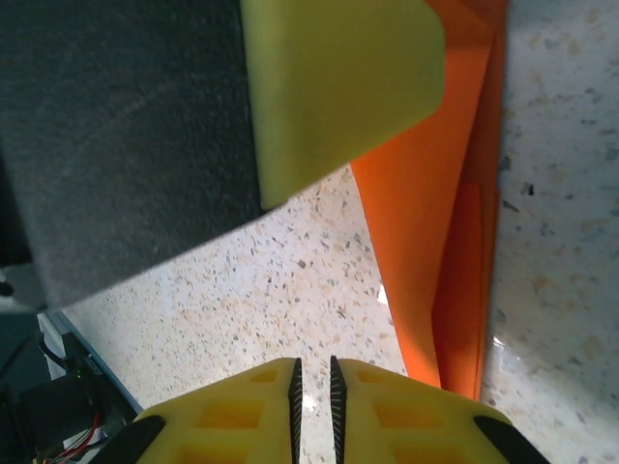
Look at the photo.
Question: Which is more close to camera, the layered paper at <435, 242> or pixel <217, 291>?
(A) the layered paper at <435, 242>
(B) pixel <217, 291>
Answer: A

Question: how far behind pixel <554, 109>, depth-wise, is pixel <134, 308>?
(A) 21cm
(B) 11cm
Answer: A

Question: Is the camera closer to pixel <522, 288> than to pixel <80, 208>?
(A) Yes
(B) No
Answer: B

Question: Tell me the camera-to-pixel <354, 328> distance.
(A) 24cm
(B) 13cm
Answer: B

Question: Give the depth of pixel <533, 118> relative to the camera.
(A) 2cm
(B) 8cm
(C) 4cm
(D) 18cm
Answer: B

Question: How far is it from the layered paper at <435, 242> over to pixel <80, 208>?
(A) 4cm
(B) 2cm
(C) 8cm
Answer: C

